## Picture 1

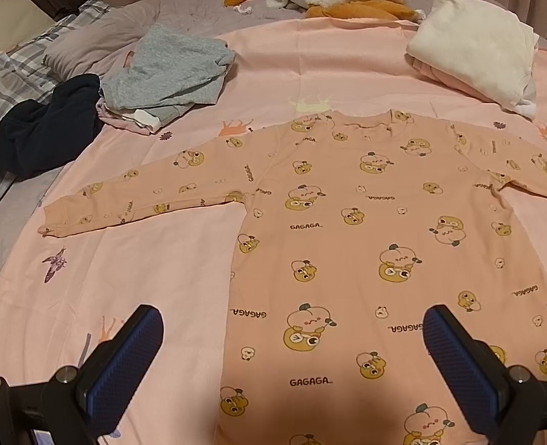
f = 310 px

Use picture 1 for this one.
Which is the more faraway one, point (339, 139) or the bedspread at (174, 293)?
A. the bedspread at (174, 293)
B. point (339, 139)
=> B. point (339, 139)
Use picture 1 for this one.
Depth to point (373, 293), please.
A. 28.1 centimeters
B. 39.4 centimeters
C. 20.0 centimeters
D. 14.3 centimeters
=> A. 28.1 centimeters
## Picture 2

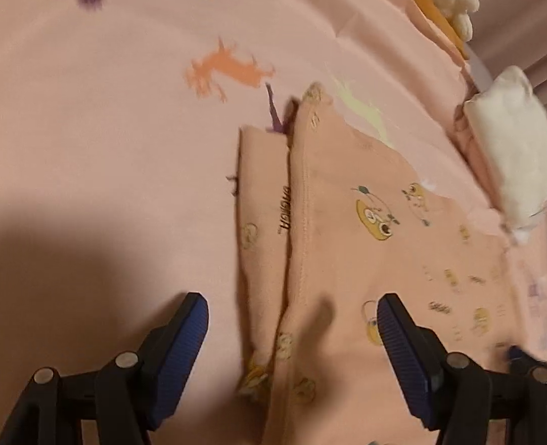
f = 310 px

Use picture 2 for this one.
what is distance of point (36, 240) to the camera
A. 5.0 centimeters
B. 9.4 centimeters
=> B. 9.4 centimeters
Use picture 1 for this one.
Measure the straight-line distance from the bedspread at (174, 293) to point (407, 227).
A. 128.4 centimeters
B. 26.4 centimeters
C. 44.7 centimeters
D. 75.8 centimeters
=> B. 26.4 centimeters
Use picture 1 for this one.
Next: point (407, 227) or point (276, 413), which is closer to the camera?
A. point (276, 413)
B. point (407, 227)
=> A. point (276, 413)
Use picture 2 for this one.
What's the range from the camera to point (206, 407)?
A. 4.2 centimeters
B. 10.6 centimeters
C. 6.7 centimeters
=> B. 10.6 centimeters
